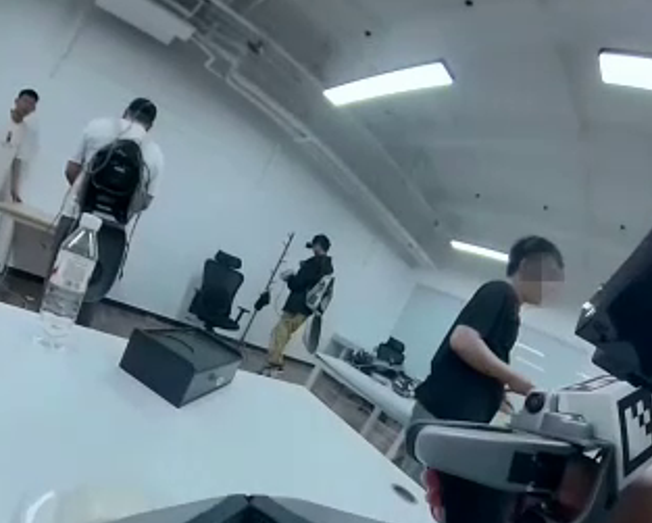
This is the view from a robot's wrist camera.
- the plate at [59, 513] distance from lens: 6 in
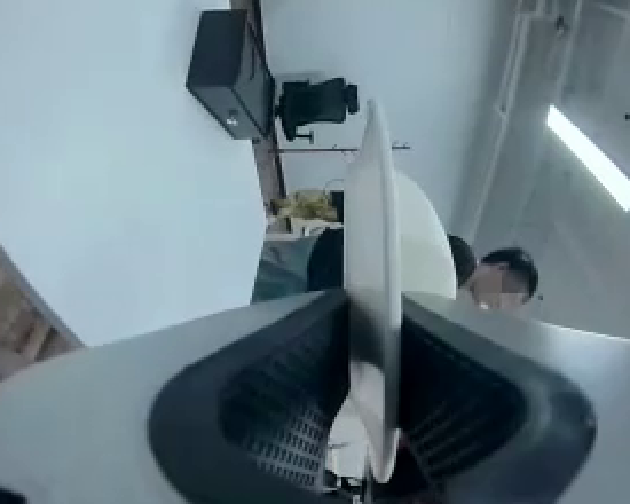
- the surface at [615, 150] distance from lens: 103 in
